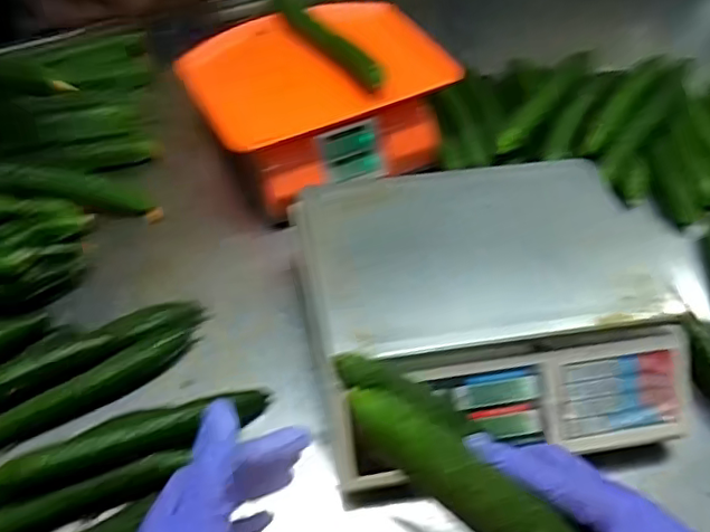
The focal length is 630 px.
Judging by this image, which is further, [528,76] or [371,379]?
[528,76]

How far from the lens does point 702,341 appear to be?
2.156 ft

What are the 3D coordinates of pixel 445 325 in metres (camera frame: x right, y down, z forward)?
(0.081, 0.054, 0.569)

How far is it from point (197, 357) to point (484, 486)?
41.1 cm

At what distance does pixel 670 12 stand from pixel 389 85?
2.892 feet

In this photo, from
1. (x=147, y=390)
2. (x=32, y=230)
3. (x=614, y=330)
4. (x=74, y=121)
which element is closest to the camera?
(x=614, y=330)

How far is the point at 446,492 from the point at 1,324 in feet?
1.729

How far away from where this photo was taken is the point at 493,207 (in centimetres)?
62.8

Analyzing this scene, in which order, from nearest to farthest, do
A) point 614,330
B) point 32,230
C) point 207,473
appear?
1. point 207,473
2. point 614,330
3. point 32,230

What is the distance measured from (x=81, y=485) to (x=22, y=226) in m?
0.333

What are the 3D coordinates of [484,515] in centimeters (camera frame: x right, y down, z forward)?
(6.7, 12.9, 32.4)

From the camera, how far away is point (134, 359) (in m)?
0.640

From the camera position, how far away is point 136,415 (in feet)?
1.875

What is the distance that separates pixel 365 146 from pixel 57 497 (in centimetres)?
50.6

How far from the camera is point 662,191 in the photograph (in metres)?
0.827

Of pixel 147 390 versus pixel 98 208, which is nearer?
pixel 147 390

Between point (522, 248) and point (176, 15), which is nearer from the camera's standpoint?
point (522, 248)

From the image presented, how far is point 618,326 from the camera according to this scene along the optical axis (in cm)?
57.1

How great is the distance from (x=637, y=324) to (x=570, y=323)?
0.193ft

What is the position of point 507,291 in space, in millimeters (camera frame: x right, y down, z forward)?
(138, 23, 584)

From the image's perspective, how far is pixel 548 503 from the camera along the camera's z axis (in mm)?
338

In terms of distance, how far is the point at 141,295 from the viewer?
0.717 meters

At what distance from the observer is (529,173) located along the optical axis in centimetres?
67.3
